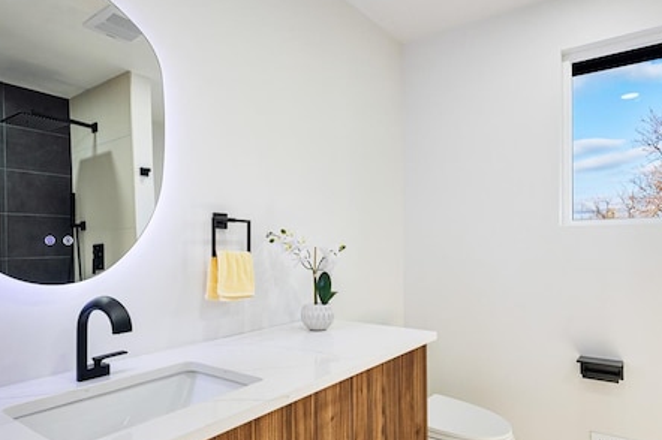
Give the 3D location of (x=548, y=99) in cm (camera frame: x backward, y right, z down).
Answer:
(-234, 114, -63)

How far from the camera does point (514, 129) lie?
2.44 meters

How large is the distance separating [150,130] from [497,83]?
1.88 metres

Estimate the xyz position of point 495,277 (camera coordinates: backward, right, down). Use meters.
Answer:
(-2.47, 0.93, 0.33)

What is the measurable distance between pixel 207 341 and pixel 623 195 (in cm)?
213

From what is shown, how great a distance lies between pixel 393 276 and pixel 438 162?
75 centimetres

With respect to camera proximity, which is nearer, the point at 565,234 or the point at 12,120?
the point at 12,120

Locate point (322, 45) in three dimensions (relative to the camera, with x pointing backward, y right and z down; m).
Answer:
(-2.28, -0.04, -0.86)

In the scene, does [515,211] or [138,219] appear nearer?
[138,219]

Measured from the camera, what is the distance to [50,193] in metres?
1.32

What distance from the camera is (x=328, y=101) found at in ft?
7.54

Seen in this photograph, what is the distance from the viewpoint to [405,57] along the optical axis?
2.90m

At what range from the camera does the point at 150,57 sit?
1.53 metres

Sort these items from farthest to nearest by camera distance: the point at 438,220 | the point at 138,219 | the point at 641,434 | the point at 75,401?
the point at 438,220
the point at 641,434
the point at 138,219
the point at 75,401

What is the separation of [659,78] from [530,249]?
1032mm

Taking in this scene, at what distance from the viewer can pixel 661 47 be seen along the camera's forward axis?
2183mm

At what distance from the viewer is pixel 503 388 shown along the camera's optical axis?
7.85 feet

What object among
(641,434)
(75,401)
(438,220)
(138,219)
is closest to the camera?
(75,401)

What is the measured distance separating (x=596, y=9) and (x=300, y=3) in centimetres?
147

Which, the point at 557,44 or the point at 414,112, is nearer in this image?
the point at 557,44

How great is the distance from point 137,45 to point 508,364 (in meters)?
2.28

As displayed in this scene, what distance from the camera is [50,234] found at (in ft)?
4.25

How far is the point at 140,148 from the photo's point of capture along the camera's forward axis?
1508mm
